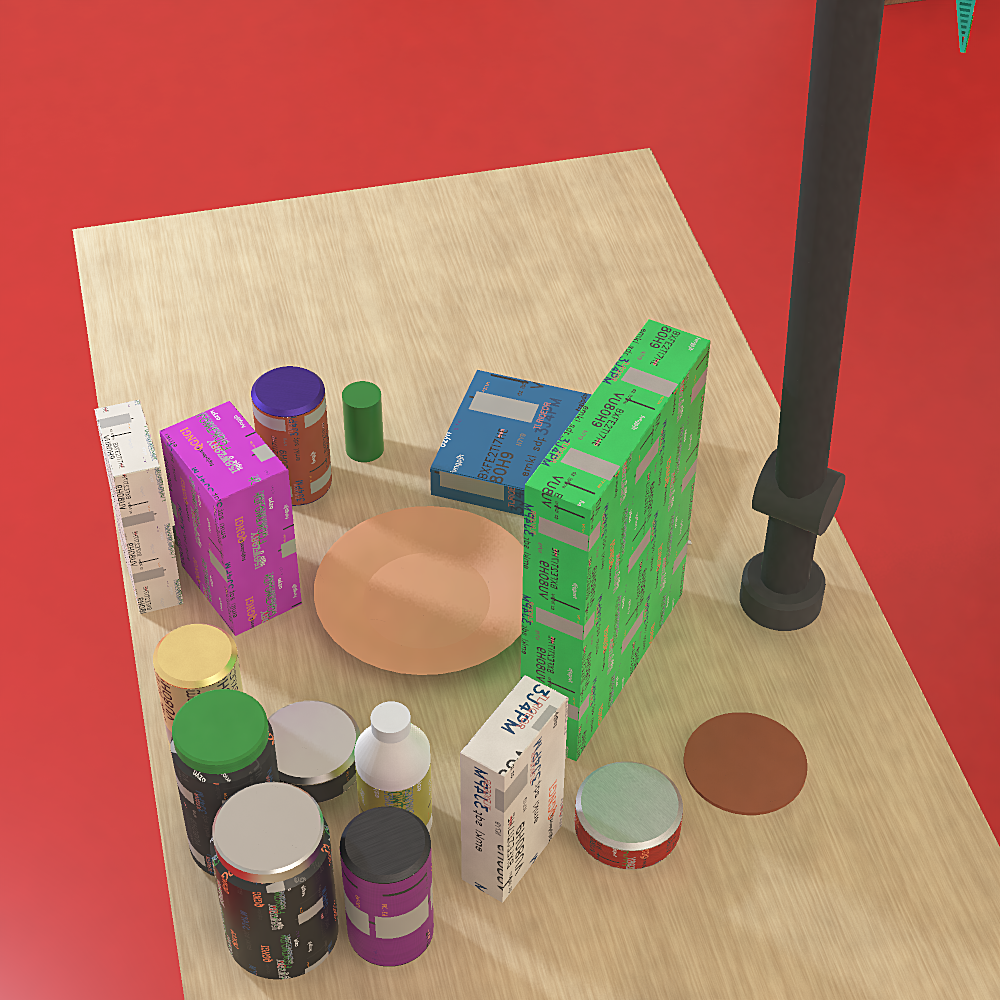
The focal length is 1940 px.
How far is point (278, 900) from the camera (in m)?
1.37
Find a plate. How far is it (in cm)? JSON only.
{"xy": [422, 590], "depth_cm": 172.3}
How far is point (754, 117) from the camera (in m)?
3.41
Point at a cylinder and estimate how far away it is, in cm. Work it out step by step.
Pixel: (363, 421)
Edge pixels: (361, 381), (365, 461)
Span in pixels = √((365 − 361)² + (461 − 381)²) = 80 px
Real span ≈ 7.8 cm
Depth = focal length × real span ÷ span in pixels = 1940 × 7.8 ÷ 80 = 189.2 cm
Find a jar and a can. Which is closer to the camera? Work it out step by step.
Jar: at (218, 759), depth ≈ 140.9 cm
Can: at (315, 747), depth ≈ 156.4 cm
Comparison: 140.9 < 156.4
Closer to the camera: jar
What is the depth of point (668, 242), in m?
2.08
